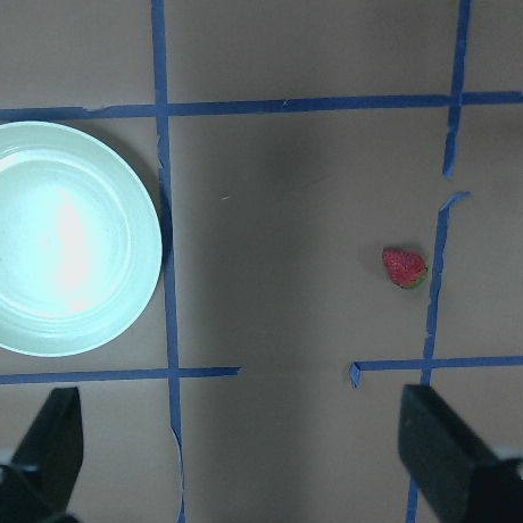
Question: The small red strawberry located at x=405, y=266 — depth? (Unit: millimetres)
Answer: Looks like 450 mm.

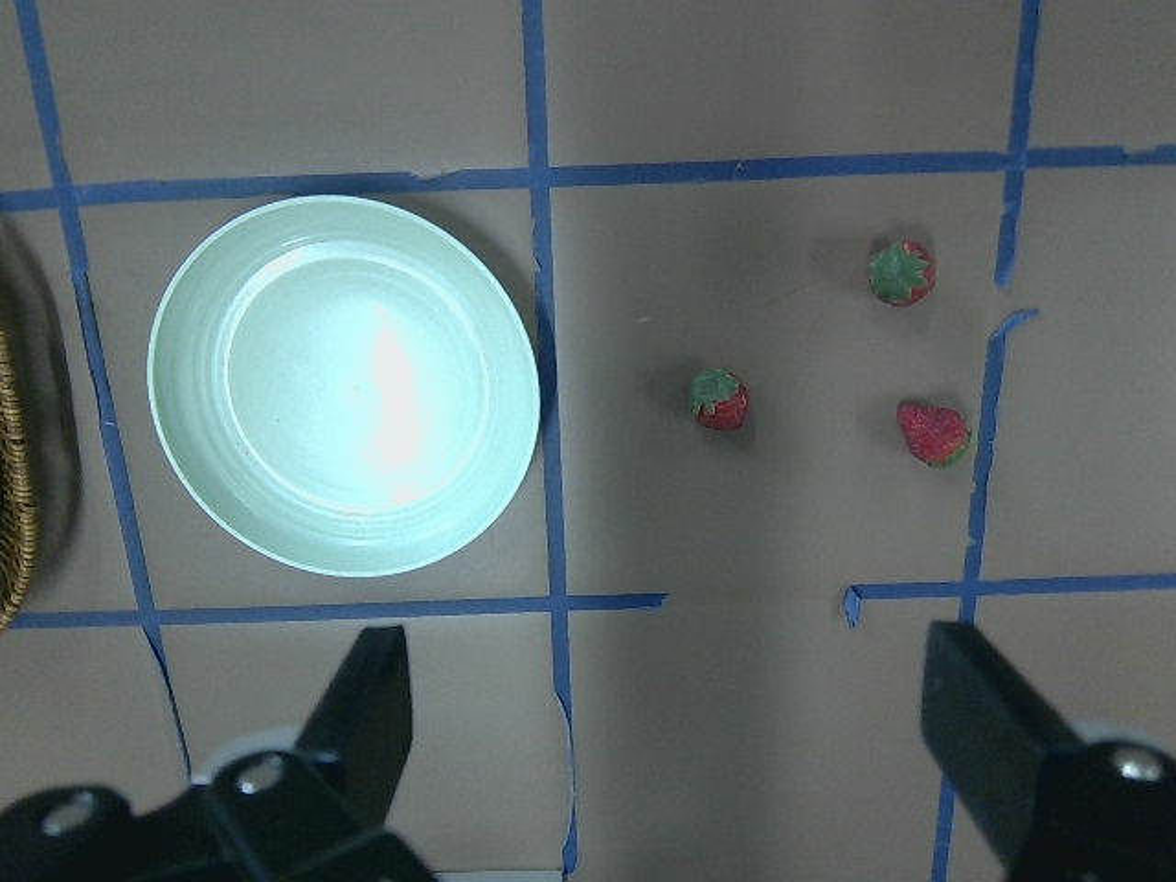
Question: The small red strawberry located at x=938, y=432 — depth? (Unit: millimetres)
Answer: Looks like 447 mm.

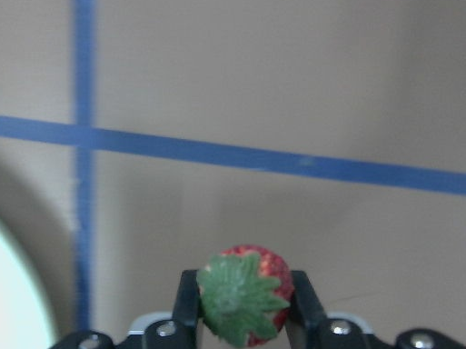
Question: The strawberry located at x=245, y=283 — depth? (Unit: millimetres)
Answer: Looks like 135 mm.

